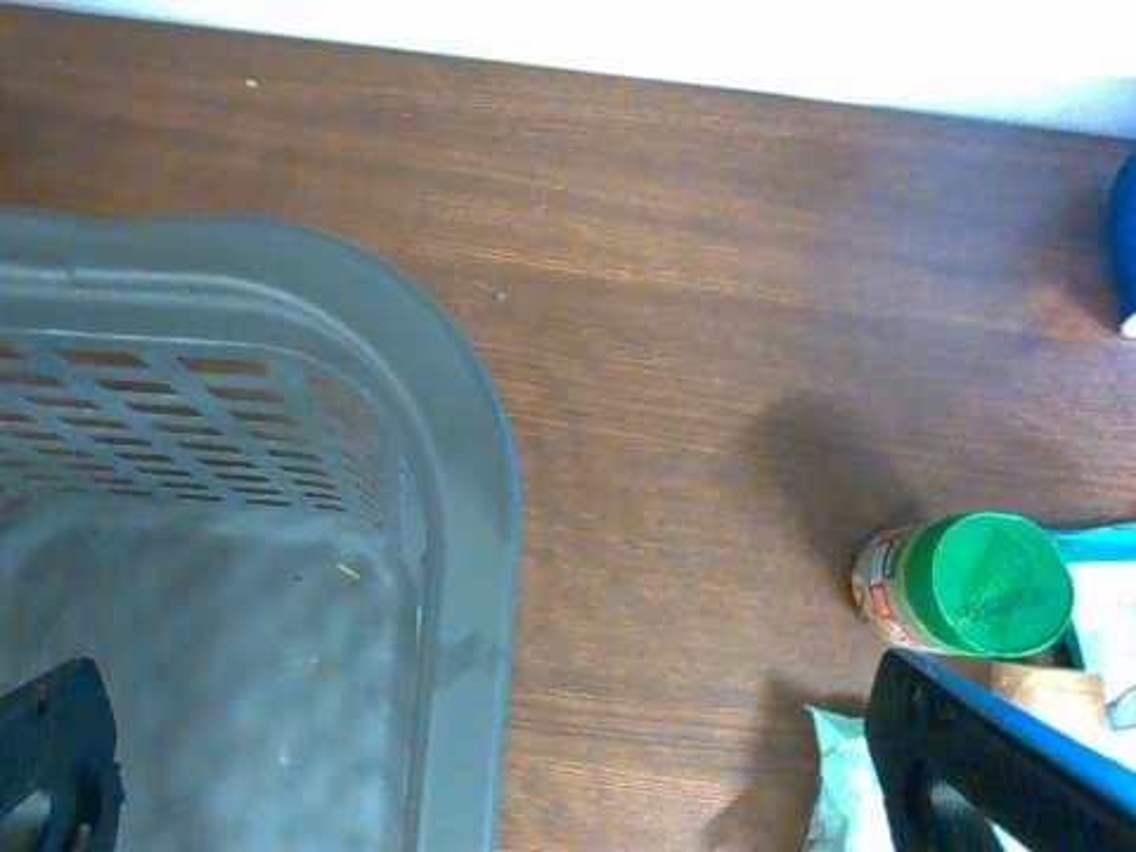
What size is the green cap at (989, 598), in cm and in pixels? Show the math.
True span ≈ 6.4 cm
Endpoints: (989, 514), (989, 654)
Span in pixels = 654 - 514 = 140 px
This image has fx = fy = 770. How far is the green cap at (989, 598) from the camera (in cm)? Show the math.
Distance from the camera = focal length * true span / span in pixels = 770 * 6.4 / 140 = 35.2 cm
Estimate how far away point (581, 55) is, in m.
0.506
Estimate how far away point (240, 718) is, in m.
0.388
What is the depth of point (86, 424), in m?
0.281
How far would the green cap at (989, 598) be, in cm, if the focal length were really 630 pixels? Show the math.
Distance from the camera = focal length * true span / span in pixels = 630 * 6.4 / 140 = 28.8 cm
